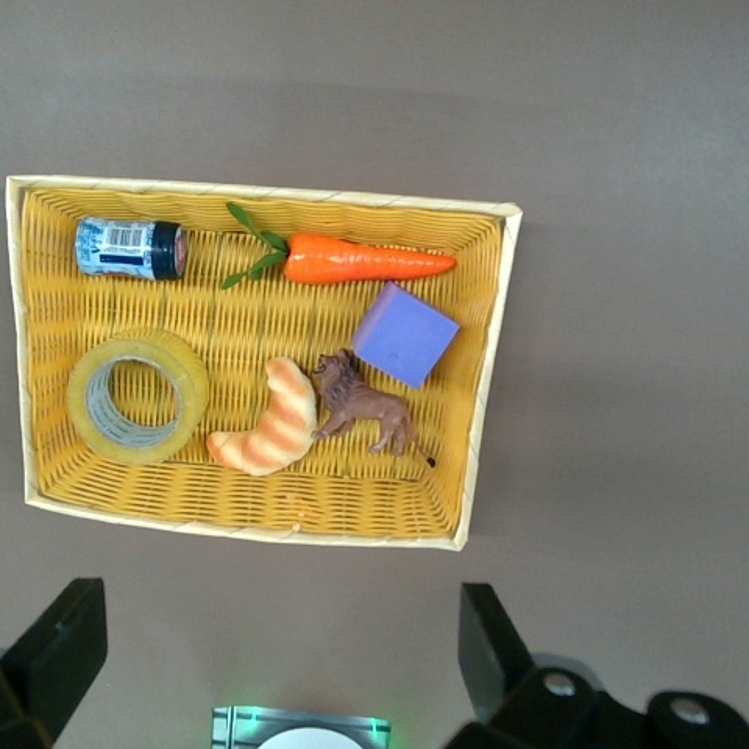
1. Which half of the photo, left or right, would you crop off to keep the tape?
right
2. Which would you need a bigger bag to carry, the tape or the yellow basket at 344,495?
the yellow basket
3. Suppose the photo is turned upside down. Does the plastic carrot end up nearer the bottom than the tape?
yes
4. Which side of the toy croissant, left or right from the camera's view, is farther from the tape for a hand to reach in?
right
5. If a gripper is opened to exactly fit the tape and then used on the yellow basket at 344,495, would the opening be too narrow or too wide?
too narrow
